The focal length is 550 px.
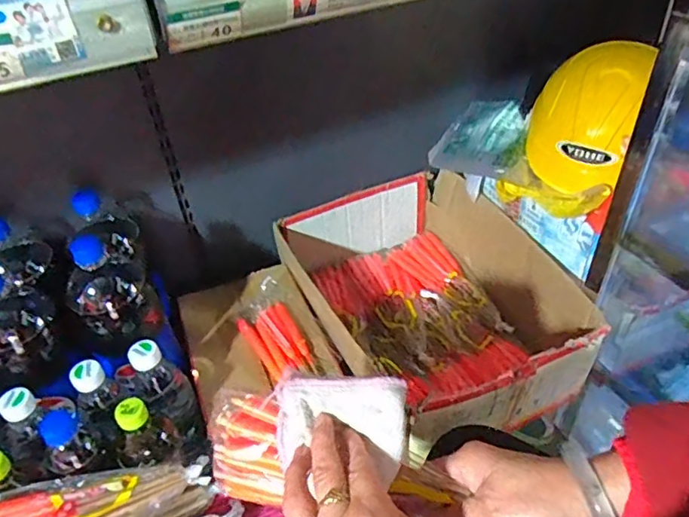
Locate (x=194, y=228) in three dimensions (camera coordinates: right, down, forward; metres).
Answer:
(-0.229, -0.045, 0.846)

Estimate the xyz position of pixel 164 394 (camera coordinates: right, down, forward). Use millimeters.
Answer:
(-214, 162, 661)

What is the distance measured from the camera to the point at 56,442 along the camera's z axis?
558 millimetres

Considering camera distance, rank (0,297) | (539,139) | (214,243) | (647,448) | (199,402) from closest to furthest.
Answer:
(647,448) < (0,297) < (199,402) < (539,139) < (214,243)

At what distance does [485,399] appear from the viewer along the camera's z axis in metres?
0.632

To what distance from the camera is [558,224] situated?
763 millimetres

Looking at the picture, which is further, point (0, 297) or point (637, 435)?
point (0, 297)

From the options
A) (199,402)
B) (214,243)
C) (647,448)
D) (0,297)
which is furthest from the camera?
(214,243)

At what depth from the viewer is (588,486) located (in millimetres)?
331

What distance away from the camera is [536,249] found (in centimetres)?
80.1

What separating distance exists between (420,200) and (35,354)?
0.634 m

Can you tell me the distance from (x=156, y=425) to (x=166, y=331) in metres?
0.129

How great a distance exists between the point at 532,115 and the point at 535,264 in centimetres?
22.2

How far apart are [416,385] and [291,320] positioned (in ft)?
0.657

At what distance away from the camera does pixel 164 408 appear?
65.9 centimetres

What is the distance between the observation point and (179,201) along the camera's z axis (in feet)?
2.695

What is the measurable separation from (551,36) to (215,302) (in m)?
0.646

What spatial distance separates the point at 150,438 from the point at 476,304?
0.517m

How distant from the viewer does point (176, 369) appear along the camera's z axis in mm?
678

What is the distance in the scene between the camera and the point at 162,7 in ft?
1.231

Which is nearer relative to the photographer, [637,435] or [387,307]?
[637,435]

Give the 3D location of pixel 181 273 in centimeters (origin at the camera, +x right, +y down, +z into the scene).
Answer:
(-25.8, 2.4, 87.5)

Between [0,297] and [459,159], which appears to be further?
[459,159]
